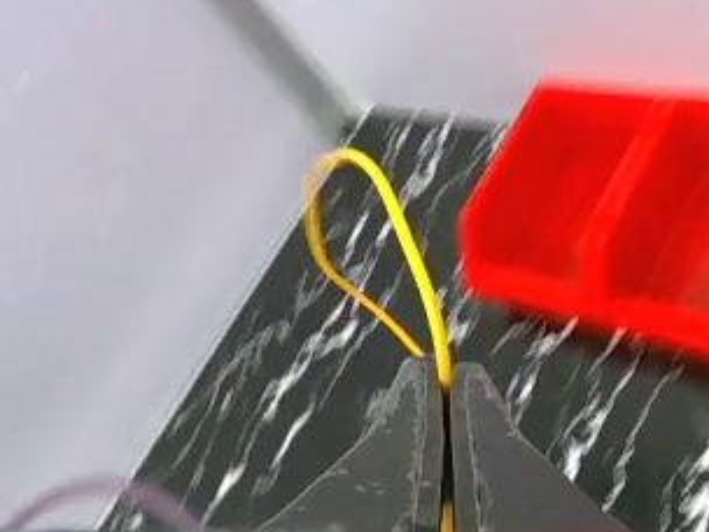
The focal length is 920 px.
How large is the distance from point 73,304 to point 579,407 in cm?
47.0

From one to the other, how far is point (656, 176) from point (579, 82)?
11.5 centimetres

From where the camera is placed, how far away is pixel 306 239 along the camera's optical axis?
0.919 m

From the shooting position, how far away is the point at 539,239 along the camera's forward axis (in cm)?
74.7

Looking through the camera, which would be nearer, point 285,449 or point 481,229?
point 481,229

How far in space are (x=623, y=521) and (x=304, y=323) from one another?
1.201 feet

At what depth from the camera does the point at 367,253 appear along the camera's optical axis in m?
0.862

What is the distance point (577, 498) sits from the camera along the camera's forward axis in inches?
3.44

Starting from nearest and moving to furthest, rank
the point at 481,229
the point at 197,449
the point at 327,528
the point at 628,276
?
the point at 327,528, the point at 628,276, the point at 481,229, the point at 197,449

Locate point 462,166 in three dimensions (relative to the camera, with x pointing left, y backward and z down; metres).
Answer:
(-0.103, -0.856, -0.094)

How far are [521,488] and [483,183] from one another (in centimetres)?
63.8

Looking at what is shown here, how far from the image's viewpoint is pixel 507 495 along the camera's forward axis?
88 millimetres

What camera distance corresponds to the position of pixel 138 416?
899 mm

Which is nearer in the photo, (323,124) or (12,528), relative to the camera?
(12,528)

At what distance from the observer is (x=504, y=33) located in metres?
0.727

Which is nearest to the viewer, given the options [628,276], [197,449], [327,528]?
[327,528]

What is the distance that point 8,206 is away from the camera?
0.802 meters

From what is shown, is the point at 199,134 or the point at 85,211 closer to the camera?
the point at 85,211

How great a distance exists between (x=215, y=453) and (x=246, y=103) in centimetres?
35.0

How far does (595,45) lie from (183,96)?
406 millimetres

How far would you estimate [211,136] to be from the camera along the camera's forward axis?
92.2 cm

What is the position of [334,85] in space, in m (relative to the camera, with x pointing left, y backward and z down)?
(0.019, -0.978, -0.192)

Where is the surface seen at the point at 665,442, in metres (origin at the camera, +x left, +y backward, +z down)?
(-0.211, -0.601, 0.120)
